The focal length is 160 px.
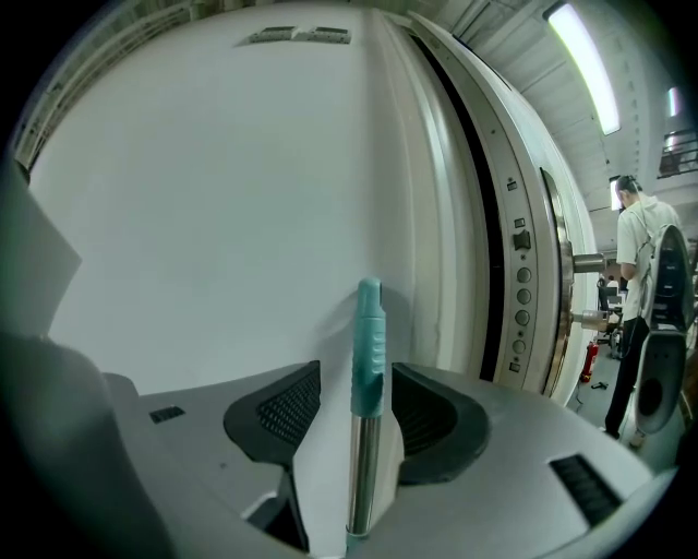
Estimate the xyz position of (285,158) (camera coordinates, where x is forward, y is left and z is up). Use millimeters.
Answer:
(127, 63, 114)

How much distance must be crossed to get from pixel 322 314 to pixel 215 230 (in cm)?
11.8

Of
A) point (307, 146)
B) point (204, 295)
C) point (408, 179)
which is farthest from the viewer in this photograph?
point (408, 179)

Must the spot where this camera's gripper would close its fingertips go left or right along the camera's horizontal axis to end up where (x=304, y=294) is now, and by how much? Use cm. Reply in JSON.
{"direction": "left", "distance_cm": 3.2}

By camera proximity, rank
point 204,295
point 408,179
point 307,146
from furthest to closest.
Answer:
point 408,179
point 307,146
point 204,295

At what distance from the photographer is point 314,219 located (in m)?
0.135

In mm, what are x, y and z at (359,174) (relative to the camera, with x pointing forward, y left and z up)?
(145, -7, 104)

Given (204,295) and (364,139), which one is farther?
(364,139)

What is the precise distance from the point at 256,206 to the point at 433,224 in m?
0.156

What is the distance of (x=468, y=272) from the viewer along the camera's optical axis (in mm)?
157

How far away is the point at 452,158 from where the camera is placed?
0.150 metres

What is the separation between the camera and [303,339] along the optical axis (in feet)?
0.432

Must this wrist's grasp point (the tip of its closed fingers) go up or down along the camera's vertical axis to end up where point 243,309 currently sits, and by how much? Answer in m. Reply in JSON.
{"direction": "up", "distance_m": 0.029}

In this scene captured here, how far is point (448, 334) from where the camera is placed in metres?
0.130

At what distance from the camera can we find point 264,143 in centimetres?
12.2

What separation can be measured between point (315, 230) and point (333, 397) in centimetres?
15.2

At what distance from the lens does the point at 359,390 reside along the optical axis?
9.7 centimetres

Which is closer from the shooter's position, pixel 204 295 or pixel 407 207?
pixel 204 295

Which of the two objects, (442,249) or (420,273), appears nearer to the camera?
(442,249)

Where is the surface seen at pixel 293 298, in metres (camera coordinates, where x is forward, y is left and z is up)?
(0.130, 0.048, -0.015)

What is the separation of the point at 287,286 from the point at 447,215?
15.3 cm

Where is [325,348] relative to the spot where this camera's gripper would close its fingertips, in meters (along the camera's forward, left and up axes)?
(0.029, 0.016, -0.007)

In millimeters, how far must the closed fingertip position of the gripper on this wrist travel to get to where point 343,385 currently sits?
54

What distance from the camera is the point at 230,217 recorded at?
0.383ft

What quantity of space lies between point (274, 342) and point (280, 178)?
0.143 m

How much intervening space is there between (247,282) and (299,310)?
4.9 centimetres

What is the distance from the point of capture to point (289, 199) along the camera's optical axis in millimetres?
129
